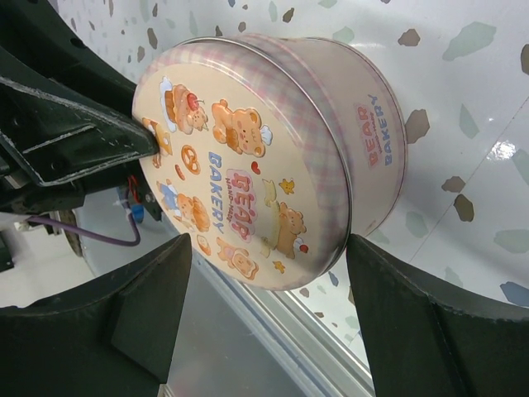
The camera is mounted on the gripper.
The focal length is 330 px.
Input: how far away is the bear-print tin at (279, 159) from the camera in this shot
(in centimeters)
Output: about 12.5 centimeters
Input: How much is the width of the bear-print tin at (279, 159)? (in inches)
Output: about 5.7 inches
